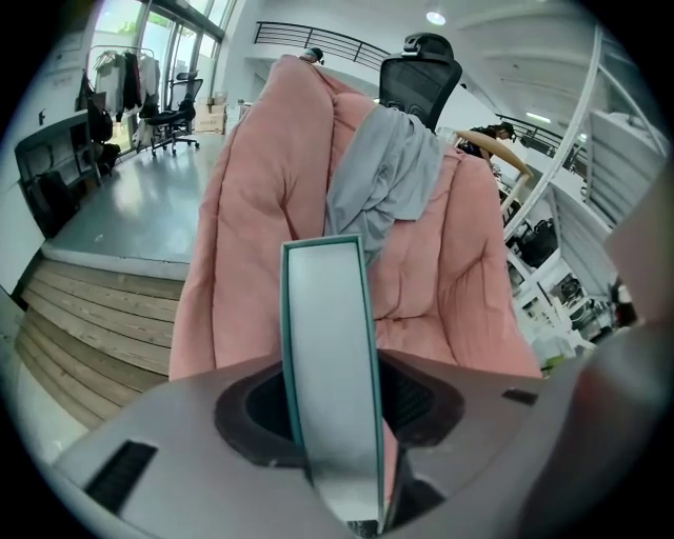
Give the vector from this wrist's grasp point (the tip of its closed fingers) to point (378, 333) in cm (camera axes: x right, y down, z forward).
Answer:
(9.4, 10.4, 26.3)

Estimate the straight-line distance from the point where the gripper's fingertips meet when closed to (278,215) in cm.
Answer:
15.0

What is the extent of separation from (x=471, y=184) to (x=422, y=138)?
8.94 inches

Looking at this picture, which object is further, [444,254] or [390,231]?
[444,254]

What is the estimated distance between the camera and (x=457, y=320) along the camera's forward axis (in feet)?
1.14

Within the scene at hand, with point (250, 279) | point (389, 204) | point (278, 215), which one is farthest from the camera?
point (389, 204)

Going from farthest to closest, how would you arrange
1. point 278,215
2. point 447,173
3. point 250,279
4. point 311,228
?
point 447,173 → point 311,228 → point 278,215 → point 250,279

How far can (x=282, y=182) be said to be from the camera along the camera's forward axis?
0.548ft

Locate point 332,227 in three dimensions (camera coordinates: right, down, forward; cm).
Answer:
(-1.0, -7.6, 27.8)

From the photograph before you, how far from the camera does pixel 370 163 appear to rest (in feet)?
0.81

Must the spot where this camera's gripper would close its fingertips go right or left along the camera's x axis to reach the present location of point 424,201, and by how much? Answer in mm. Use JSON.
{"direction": "right", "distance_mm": 195}

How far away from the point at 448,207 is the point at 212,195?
0.52 meters

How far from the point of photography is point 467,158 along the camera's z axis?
1.113 feet

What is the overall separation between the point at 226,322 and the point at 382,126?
38.2 cm

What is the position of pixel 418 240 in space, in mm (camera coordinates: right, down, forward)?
(210, -77, 381)

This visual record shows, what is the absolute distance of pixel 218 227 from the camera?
0.12 m

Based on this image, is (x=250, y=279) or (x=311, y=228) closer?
(x=250, y=279)

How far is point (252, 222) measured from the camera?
14.2cm

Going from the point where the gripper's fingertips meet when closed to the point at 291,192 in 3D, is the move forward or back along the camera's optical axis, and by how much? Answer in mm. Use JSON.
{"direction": "forward", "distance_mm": 76}

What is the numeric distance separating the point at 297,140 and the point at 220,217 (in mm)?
144

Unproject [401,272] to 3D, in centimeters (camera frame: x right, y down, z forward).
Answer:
(16.5, 0.5, 39.1)

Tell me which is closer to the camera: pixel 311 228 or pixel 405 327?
pixel 311 228

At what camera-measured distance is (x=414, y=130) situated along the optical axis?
0.24m

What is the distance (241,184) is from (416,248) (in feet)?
1.29

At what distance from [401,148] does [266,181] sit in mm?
260

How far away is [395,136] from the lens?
0.24 metres

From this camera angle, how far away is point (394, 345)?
14.37 inches
